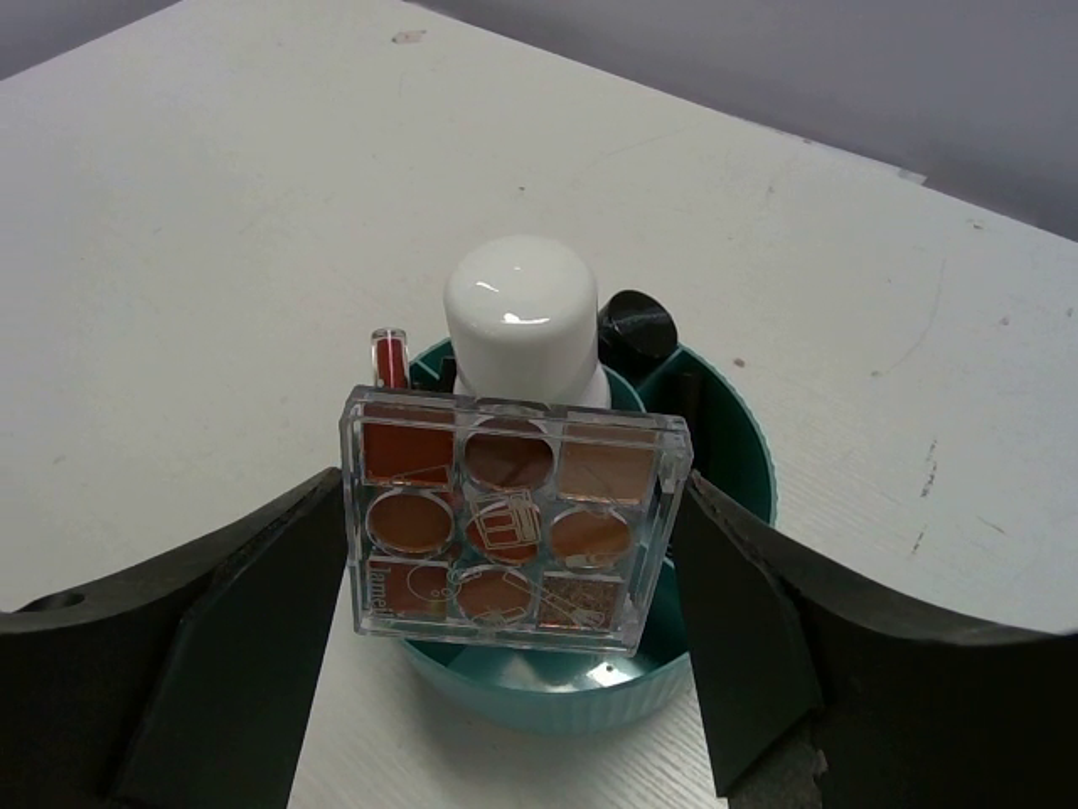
Input: quick one: x, y, z of the white bottle from the camera in cm? axes x right, y forward, z up.
Output: -0.4, 14.7, 2.7
Input: position of the palette wrt camera, x right, y forward, z up, units cm?
Output: -0.6, 14.1, -2.3
